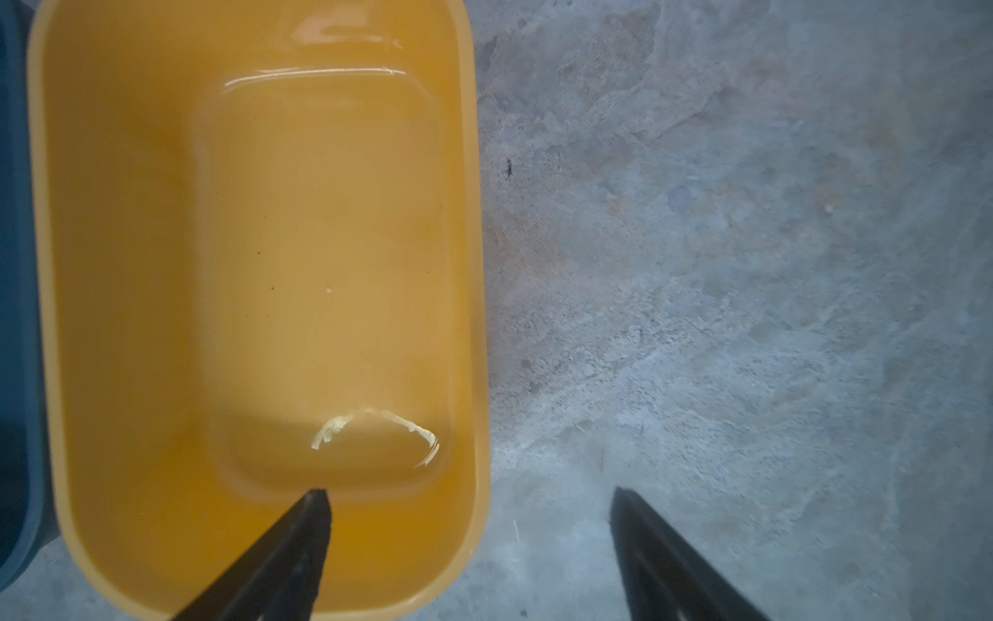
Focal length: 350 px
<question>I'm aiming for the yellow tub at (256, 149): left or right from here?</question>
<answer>left</answer>
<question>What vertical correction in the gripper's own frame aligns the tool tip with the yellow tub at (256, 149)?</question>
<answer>up by 7.6 centimetres</answer>
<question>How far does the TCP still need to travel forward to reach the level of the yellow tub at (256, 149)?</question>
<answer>roughly 14.3 centimetres</answer>
